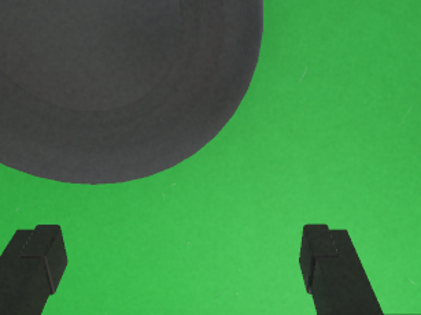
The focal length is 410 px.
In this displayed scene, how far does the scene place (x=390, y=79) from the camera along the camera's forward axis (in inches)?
8.58

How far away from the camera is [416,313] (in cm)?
32.5

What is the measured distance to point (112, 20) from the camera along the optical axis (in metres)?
0.195

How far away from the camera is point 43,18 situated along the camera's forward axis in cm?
19.4

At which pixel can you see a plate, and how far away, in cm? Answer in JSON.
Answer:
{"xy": [65, 10], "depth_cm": 19.2}

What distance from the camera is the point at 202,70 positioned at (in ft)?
0.666

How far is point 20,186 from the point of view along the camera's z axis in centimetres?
25.4

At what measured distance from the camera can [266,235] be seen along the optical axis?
278mm

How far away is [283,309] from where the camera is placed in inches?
12.58
